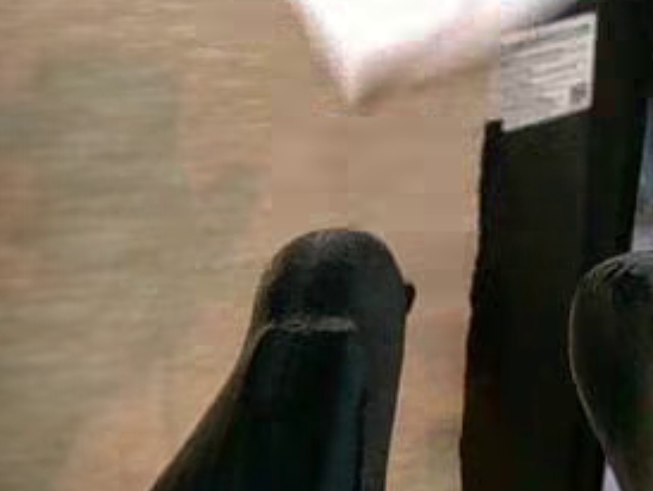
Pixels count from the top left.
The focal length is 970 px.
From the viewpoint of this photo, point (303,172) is 38.8cm away.
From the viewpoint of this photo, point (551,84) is 39.6cm away.
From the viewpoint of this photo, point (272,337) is 8.0cm away.
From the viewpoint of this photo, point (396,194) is 39.7cm away.
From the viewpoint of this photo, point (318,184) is 39.1cm away.
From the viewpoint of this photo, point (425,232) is 40.8cm away.
